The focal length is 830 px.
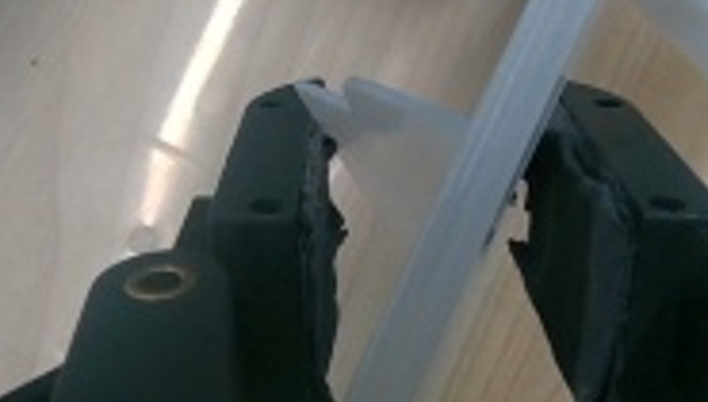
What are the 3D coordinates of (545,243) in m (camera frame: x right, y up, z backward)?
(0.022, -0.005, -0.096)

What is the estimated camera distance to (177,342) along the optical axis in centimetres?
6.7

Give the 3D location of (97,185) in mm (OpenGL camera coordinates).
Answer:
(-56, 3, -184)

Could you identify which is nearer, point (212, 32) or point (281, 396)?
point (281, 396)

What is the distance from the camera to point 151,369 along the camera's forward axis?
0.064m

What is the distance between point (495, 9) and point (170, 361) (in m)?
0.131

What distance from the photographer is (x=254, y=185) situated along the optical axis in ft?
0.269

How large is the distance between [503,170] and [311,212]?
0.019m

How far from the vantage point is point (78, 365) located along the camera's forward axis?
0.064m

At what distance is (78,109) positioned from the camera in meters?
0.189

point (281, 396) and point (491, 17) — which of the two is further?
point (491, 17)

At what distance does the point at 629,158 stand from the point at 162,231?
0.386 ft

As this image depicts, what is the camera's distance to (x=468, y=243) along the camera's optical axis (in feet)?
0.262

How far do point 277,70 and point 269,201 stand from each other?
4.19 inches

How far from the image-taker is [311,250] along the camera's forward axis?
3.18 inches

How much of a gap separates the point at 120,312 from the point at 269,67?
11.9 cm

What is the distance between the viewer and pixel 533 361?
158 mm

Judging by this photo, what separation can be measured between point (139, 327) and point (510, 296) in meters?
0.105

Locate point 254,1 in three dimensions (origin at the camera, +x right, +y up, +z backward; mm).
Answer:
(-22, 45, -187)

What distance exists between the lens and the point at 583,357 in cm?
8.5
